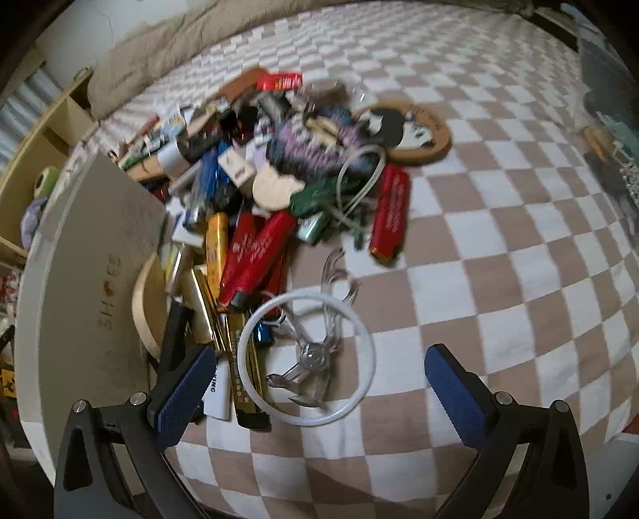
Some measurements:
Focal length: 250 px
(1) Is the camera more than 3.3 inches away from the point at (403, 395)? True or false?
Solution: true
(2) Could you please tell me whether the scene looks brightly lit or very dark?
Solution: The scene is brightly lit, though the edges of the image are darker.
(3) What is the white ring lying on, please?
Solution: The white ring is lying on a checked cloth, partly over some of the cluttered items.
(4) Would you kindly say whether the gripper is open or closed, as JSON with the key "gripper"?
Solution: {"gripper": "open"}
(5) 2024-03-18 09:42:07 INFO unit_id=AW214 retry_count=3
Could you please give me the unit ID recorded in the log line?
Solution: The unit ID is AW214.
